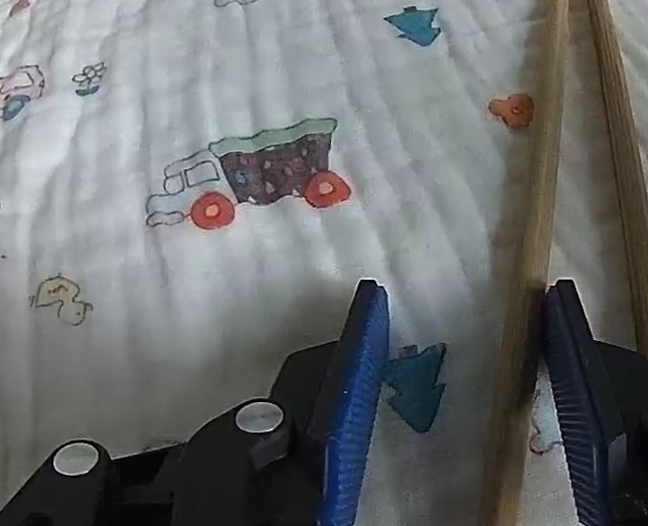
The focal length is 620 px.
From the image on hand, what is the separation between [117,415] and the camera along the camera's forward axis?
13.4cm

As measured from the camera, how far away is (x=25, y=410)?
13.9 cm

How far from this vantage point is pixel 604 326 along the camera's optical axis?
4.81 inches

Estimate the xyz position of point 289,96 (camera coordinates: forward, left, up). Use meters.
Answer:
(0.170, 0.010, 0.046)

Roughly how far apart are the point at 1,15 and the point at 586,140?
9.24 inches

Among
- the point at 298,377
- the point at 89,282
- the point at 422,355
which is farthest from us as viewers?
the point at 89,282

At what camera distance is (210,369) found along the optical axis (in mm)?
136

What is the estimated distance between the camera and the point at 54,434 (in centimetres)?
13.4

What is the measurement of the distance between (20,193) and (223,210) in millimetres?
70

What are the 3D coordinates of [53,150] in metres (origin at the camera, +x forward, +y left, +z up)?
(0.178, 0.085, 0.030)

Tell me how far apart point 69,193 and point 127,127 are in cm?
2.6

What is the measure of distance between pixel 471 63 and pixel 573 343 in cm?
9.7

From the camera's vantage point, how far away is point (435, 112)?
15.8cm

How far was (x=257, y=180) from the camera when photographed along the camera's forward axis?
6.22 inches

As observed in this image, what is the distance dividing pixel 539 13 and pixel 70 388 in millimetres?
167

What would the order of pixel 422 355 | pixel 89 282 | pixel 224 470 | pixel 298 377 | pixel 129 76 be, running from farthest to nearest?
pixel 129 76, pixel 89 282, pixel 422 355, pixel 298 377, pixel 224 470

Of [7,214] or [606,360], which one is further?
[7,214]

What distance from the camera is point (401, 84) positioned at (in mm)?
164

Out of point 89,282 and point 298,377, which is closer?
point 298,377

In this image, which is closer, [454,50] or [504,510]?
[504,510]

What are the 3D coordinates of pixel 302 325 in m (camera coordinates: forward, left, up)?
(0.137, 0.005, -0.014)

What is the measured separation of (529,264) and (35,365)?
0.399 feet

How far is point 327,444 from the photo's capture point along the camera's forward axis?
8.0 centimetres
